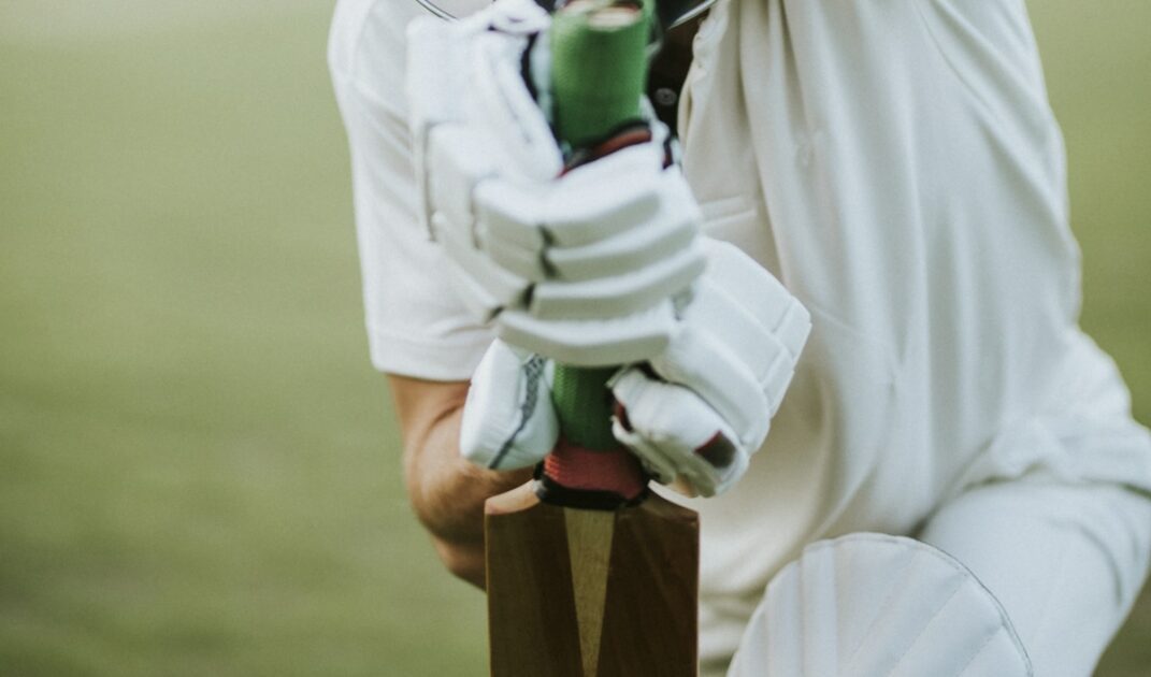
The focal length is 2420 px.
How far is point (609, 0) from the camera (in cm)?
109.5
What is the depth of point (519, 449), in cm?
119.2
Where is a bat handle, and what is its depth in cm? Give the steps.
Location: (588, 447)
Edges: (576, 369), (598, 508)
Span in pixels = √((598 − 576)² + (508 − 369)²) = 141 px
Physical span ≈ 7.1 cm
Depth = focal length × physical span ÷ span in pixels = 2420 × 7.1 ÷ 141 = 121.9 cm
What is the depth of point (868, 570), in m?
1.471
